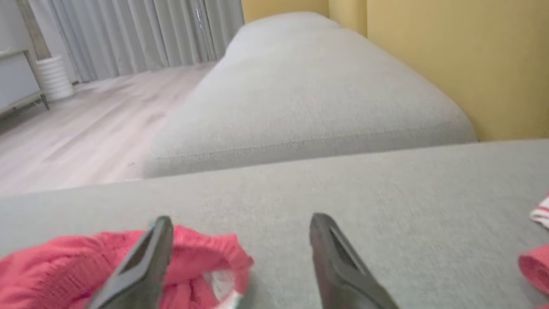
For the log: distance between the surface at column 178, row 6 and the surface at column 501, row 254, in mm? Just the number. 3709
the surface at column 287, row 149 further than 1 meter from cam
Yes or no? No.
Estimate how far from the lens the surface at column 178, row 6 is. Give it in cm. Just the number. 343.8
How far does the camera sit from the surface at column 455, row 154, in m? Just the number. 0.365
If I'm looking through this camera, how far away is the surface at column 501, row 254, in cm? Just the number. 21.8
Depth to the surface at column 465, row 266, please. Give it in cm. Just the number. 21.1
